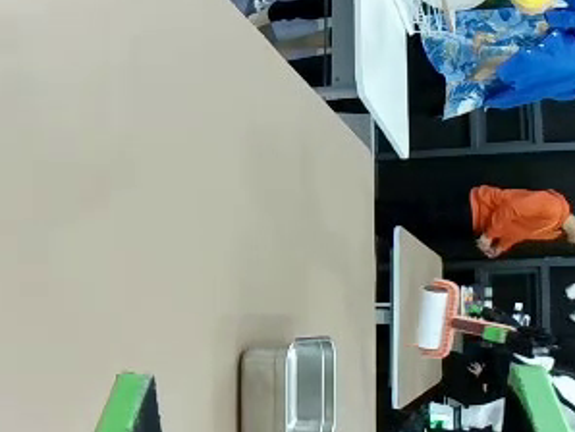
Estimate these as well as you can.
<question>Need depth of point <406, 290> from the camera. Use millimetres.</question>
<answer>About 2405 mm</answer>
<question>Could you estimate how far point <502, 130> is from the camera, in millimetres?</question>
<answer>About 3608 mm</answer>
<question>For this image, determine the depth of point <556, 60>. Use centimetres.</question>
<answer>About 180.4 cm</answer>
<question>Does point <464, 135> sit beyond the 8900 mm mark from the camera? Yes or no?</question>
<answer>No</answer>
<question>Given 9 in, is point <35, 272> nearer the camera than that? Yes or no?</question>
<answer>No</answer>
